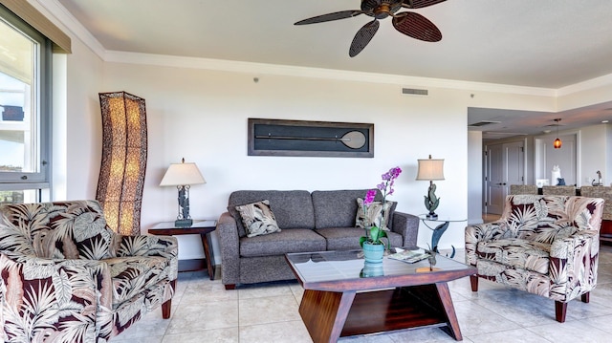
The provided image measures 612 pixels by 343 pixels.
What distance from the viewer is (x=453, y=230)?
14.2 ft

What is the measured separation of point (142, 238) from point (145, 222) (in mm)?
1385

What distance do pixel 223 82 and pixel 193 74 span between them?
1.14 ft

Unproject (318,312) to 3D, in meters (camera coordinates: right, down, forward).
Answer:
(0.08, 0.90, 1.95)

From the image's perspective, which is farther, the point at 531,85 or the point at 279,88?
the point at 531,85

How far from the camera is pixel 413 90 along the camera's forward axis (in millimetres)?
4215

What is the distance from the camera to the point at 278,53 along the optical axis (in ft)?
11.2

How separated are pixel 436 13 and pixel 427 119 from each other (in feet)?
6.31

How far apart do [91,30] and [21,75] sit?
0.84 metres

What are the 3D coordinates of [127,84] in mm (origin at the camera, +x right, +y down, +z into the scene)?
(-2012, -982, 3453)

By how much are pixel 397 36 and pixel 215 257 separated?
10.2 ft

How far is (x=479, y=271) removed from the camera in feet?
8.75

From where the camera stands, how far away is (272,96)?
3.77m

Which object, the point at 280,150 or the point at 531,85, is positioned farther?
the point at 531,85

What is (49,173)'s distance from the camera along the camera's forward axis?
8.64 feet

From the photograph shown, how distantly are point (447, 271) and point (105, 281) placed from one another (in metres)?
1.91

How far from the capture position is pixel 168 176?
308 centimetres

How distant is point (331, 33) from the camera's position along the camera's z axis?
2936 millimetres

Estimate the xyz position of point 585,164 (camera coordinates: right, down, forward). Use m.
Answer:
(6.02, -0.14, 6.59)

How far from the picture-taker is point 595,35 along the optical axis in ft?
9.64

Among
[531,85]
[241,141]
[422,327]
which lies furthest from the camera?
[531,85]

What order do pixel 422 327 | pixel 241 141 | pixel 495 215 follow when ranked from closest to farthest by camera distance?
pixel 422 327, pixel 241 141, pixel 495 215

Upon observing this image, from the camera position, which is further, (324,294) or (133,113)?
(133,113)
